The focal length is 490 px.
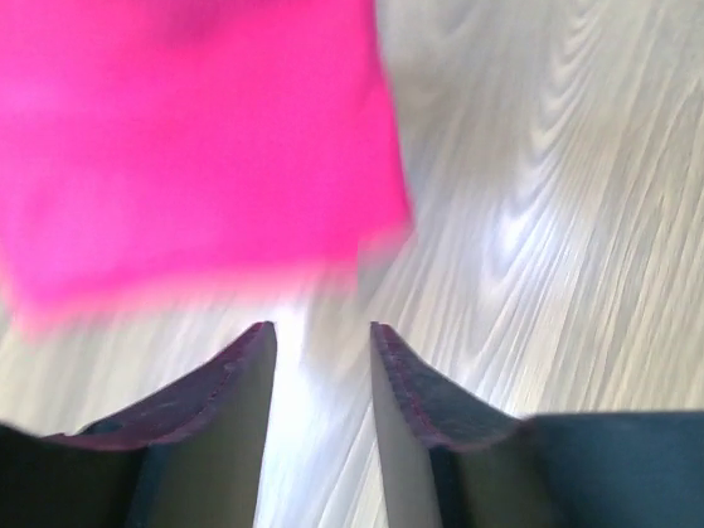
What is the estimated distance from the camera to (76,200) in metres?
0.270

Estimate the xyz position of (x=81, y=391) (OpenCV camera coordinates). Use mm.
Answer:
(-152, 71, 269)

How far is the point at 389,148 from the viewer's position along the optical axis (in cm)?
27.3

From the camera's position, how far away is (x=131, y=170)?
0.887ft

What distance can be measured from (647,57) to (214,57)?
0.789 feet

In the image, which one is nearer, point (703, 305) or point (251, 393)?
point (251, 393)

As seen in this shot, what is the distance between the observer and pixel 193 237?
27.0 cm

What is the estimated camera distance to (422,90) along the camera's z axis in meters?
0.277

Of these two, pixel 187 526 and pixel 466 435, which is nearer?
pixel 466 435

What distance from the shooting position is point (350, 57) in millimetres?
274

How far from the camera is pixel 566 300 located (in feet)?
0.895

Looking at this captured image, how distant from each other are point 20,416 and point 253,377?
0.232 meters

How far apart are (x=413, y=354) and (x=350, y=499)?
19.2 centimetres

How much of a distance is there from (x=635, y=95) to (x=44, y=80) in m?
0.330

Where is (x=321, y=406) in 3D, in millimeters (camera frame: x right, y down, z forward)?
(-17, 79, 270)

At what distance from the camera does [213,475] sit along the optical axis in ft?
0.256

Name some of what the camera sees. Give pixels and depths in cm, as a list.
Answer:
- pink cloth (188,134): 27.1 cm

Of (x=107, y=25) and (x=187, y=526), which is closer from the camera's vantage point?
(x=187, y=526)
